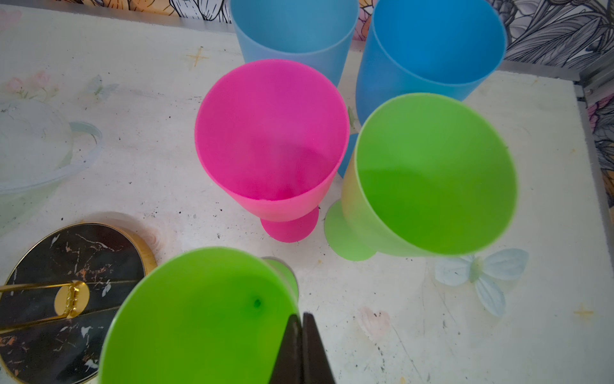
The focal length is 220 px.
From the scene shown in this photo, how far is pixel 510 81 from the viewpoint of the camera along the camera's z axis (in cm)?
33.0

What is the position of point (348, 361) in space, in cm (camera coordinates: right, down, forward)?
(5.2, 16.0, 23.3)

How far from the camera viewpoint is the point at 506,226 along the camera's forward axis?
0.10 m

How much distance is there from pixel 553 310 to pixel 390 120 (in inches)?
12.19

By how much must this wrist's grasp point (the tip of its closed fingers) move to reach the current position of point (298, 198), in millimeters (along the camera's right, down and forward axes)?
(0, -52, 10)

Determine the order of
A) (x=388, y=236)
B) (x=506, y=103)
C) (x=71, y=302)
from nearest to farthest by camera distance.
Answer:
1. (x=388, y=236)
2. (x=71, y=302)
3. (x=506, y=103)

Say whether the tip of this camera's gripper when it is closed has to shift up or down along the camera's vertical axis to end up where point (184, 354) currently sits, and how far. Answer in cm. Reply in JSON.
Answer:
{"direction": "down", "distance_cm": 2.6}

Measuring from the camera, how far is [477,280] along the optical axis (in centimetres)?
25.5

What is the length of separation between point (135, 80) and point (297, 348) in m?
0.41

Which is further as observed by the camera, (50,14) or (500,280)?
(50,14)

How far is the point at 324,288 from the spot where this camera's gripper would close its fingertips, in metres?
0.17

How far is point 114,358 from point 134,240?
19.5 cm

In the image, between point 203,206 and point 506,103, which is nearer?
point 203,206

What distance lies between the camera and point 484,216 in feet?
0.38

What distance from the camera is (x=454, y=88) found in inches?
4.91

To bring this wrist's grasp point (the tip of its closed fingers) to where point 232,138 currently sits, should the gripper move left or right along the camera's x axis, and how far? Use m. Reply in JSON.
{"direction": "left", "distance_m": 0.044}

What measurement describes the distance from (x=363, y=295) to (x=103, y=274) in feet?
0.95

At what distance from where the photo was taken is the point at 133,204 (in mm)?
274

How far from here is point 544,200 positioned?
28.2 centimetres

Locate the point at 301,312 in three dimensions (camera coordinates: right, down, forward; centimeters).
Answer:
(0.0, 11.6, 24.4)

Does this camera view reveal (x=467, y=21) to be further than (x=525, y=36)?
No

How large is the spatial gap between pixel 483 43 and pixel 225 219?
27.8 centimetres

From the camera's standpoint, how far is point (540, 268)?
260 mm

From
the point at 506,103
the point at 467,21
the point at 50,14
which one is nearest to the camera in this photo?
the point at 467,21

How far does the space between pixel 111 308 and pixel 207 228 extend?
11.9 cm

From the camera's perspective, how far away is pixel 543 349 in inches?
9.36

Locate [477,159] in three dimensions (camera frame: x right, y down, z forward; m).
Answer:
(0.104, -0.024, 0.127)
